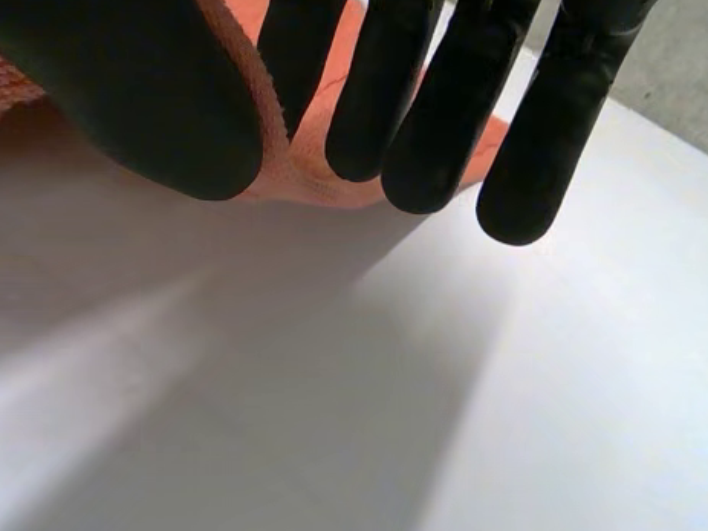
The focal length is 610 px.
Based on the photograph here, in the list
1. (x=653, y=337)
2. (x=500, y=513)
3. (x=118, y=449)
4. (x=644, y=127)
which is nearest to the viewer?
(x=118, y=449)

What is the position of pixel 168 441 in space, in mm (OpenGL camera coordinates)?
(-43, -41, -142)

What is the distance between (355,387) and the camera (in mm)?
178

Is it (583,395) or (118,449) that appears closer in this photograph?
(118,449)

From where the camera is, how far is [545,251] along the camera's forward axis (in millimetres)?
277

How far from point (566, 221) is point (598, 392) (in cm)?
11.4

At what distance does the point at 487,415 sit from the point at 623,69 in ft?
1.606

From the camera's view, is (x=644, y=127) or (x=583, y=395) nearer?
(x=583, y=395)

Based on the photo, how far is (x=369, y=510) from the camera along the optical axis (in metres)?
0.153

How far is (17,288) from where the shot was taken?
15.2 centimetres

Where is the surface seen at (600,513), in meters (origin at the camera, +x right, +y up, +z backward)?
(0.072, -0.072, -0.183)

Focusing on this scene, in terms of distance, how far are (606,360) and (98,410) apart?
0.604ft

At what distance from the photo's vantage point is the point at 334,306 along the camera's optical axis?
0.198m

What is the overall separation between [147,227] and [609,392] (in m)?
0.172

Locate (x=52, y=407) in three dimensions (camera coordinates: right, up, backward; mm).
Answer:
(-68, -32, -136)

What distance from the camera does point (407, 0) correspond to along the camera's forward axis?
139 mm

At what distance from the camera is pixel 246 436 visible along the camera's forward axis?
0.152 m

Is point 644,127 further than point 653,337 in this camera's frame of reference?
Yes

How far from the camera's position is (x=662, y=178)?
44.9 centimetres

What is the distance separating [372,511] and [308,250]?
92mm

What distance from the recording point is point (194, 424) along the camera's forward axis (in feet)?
0.486

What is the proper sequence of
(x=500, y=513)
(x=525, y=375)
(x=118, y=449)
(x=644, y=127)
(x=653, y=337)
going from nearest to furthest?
(x=118, y=449) → (x=500, y=513) → (x=525, y=375) → (x=653, y=337) → (x=644, y=127)

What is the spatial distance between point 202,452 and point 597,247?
0.752 ft
